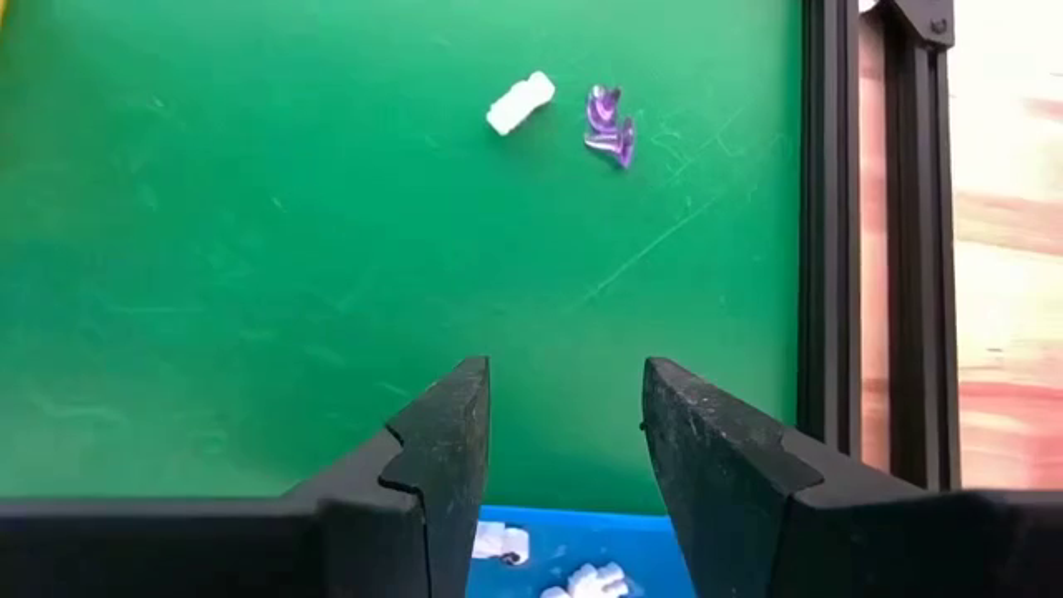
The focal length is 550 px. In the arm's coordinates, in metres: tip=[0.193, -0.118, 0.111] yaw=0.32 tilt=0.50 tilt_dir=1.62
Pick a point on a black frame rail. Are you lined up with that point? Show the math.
Black frame rail: pixel (831, 249)
Spot straight below the gripper: (512, 374)
Gap right in the picture ≈ 0.149 m
Gap up in the picture ≈ 0.059 m
Picture right, in the arm's axes = (cos(yaw), sin(yaw)) = (cos(0.32), sin(0.32)) = (0.949, 0.315)
Picture up, in the arm's axes = (-sin(yaw), cos(yaw)) = (-0.315, 0.949)
Move = gap right * picture right + gap up * picture up = 0.149 * (0.949, 0.315) + 0.059 * (-0.315, 0.949) = (0.123, 0.103) m
Goal = tip + move = (0.193, -0.118) + (0.123, 0.103) = (0.316, -0.015) m
Distance to move = sqrt(0.123^2 + 0.103^2) = 0.160 m
Lined up (within 0.02 m)? 0.160 >= 0.02, so no
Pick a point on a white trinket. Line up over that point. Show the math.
White trinket: pixel (519, 103)
Spot straight below the gripper: (512, 374)
Gap right in the picture ≈ 0.000 m
Gap up in the picture ≈ 0.119 m
Picture right, in the arm's axes = (cos(yaw), sin(yaw)) = (cos(0.32), sin(0.32)) = (0.949, 0.315)
Picture up, in the arm's axes = (-sin(yaw), cos(yaw)) = (-0.315, 0.949)
Move = gap right * picture right + gap up * picture up = 0.000 * (0.949, 0.315) + 0.119 * (-0.315, 0.949) = (-0.037, 0.113) m
Goal = tip + move = (0.193, -0.118) + (-0.037, 0.113) = (0.156, -0.005) m
Distance to move = sqrt((-0.037)^2 + 0.113^2) = 0.119 m
Lined up before the move (within 0.02 m)? 0.119 >= 0.02, so no
